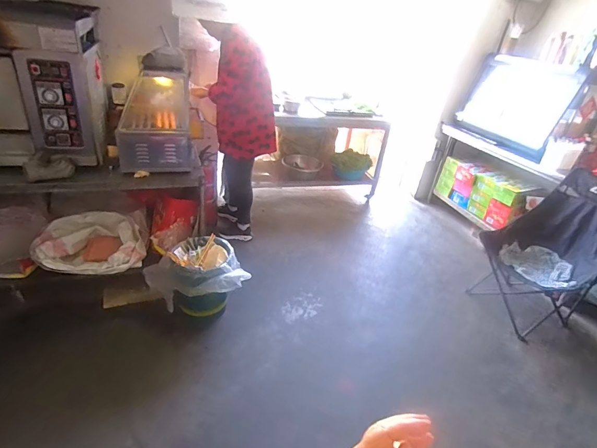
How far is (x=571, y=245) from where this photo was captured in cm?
214.6

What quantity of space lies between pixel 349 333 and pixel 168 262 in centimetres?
102.0

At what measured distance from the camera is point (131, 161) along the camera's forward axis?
174.6 cm

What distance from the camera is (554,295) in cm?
213.8

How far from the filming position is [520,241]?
2.264 m

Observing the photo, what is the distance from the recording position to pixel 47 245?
178.5 cm

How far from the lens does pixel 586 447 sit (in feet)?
4.946

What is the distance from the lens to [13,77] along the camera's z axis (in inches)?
59.33

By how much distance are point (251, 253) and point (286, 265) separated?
0.249 meters

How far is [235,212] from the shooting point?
8.600 feet

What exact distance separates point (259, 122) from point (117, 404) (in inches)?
66.84

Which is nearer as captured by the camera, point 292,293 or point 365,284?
point 292,293

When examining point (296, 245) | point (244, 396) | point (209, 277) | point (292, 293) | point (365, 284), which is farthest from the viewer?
point (296, 245)

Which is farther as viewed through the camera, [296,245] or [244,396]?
[296,245]

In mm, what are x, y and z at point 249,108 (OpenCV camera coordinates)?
(-294, -696, 2129)

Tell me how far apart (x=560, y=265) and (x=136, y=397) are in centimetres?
246.3

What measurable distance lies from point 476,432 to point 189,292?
139.9 cm

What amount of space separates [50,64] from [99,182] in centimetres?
54.4

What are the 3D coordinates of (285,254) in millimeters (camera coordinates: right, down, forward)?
(-94, 218, 2516)

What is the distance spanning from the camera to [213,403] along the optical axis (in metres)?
1.463

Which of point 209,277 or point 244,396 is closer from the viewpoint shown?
point 244,396

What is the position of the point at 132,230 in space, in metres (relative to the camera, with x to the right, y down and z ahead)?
(-0.917, 0.036, 1.948)

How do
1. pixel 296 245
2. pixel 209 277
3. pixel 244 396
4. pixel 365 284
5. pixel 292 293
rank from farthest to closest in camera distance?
pixel 296 245 > pixel 365 284 > pixel 292 293 > pixel 209 277 > pixel 244 396
